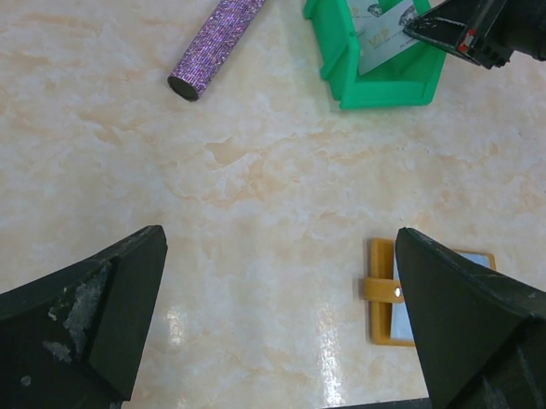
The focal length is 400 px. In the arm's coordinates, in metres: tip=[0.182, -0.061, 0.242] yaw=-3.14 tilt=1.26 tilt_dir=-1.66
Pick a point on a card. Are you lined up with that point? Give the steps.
Card: at (384, 40)
Going straight down, the gripper lands at: (206, 301)
Offset right in the image ≈ 0.175 m
Offset up in the image ≈ 0.287 m
Image right, in the arm's axes = (cos(yaw), sin(yaw)) = (cos(-3.14), sin(-3.14)) = (-1.000, -0.002)
Image up, in the arm's axes = (-sin(yaw), cos(yaw)) = (0.002, -1.000)
Move = offset right × image right + offset up × image up = 0.175 × (-1.000, -0.002) + 0.287 × (0.002, -1.000) = (-0.174, -0.287) m
New position = tip + move = (0.182, -0.061) + (-0.174, -0.287) = (0.008, -0.348) m
Distance to move = √((-0.174)² + (-0.287)²) = 0.336 m
Lined up (within 0.02 m)? 0.336 ≥ 0.02, so no
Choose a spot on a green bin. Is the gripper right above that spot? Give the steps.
Green bin: at (400, 83)
Going straight down, the gripper lands at: (206, 301)
Offset right in the image ≈ 0.193 m
Offset up in the image ≈ 0.236 m
Image right, in the arm's axes = (cos(yaw), sin(yaw)) = (cos(-3.14), sin(-3.14)) = (-1.000, -0.002)
Image up, in the arm's axes = (-sin(yaw), cos(yaw)) = (0.002, -1.000)
Move = offset right × image right + offset up × image up = 0.193 × (-1.000, -0.002) + 0.236 × (0.002, -1.000) = (-0.193, -0.236) m
New position = tip + move = (0.182, -0.061) + (-0.193, -0.236) = (-0.011, -0.297) m
Distance to move = √((-0.193)² + (-0.236)²) = 0.305 m
Lined up (within 0.02 m)? 0.305 ≥ 0.02, so no
